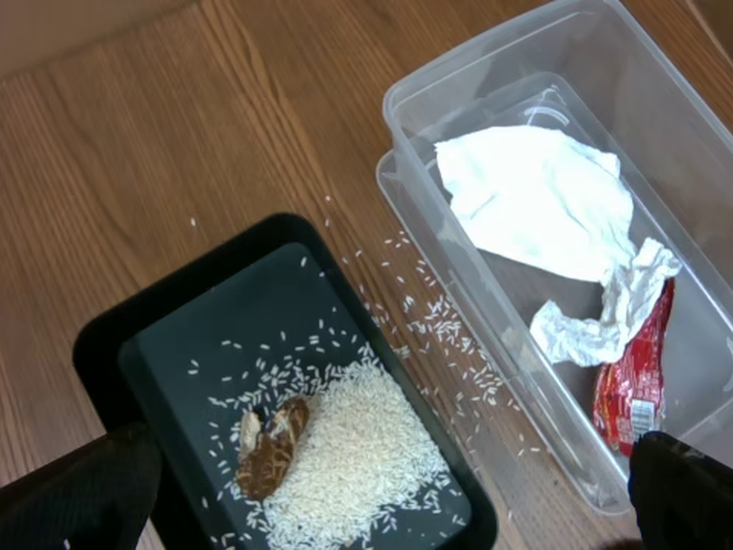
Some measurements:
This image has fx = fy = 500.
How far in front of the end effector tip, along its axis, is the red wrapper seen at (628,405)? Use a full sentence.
The forward offset of the red wrapper seen at (628,405) from the gripper's fingertips along the tool axis is 21.0 centimeters.
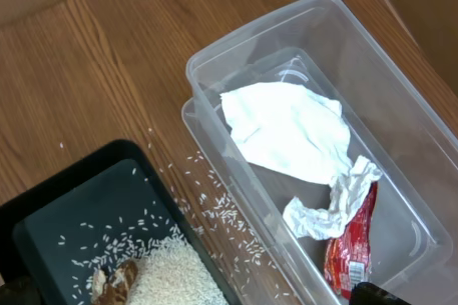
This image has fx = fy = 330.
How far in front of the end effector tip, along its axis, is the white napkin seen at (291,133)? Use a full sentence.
The forward offset of the white napkin seen at (291,133) from the gripper's fingertips along the tool axis is 30.4 centimeters.
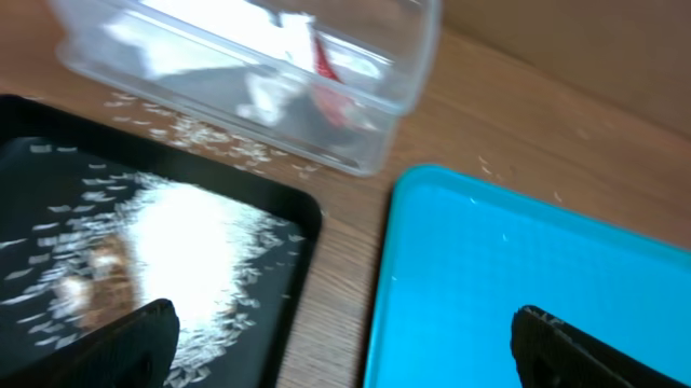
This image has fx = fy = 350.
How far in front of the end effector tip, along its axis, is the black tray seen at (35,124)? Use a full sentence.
The forward offset of the black tray seen at (35,124) from the gripper's fingertips along the tool axis is 20.5 centimeters.
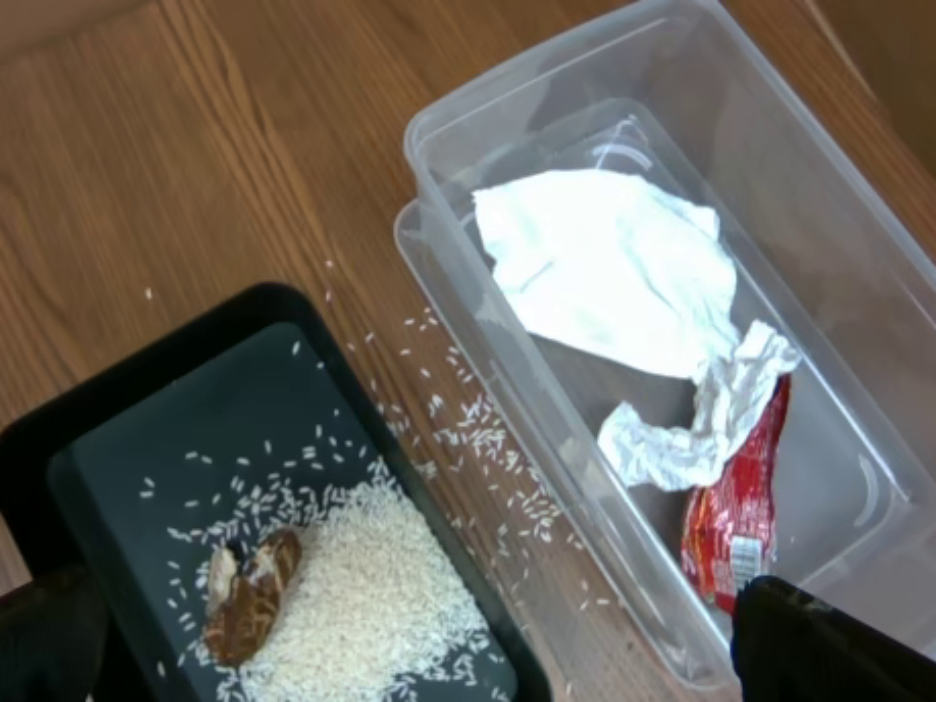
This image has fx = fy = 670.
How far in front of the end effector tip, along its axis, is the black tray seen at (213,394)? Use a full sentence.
The forward offset of the black tray seen at (213,394) from the gripper's fingertips along the tool axis is 26.7 centimeters.
